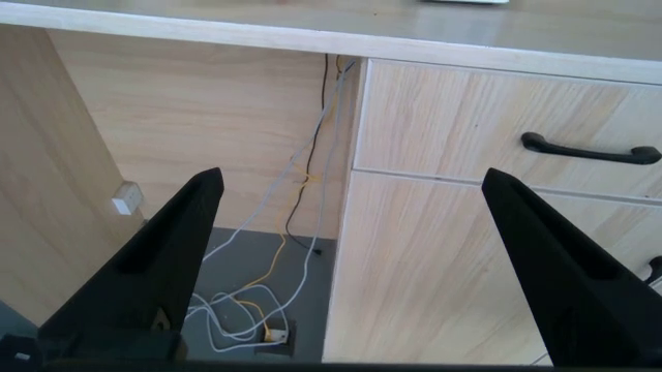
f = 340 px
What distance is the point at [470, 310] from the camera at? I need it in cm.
approximately 60.9 cm

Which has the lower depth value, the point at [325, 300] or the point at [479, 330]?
the point at [479, 330]

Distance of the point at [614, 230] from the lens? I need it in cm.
approximately 42.7 cm

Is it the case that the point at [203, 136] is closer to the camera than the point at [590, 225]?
no

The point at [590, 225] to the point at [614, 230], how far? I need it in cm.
approximately 3.2 cm

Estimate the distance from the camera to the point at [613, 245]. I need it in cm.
approximately 44.7 cm

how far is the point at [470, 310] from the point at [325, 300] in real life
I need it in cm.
approximately 67.4 cm

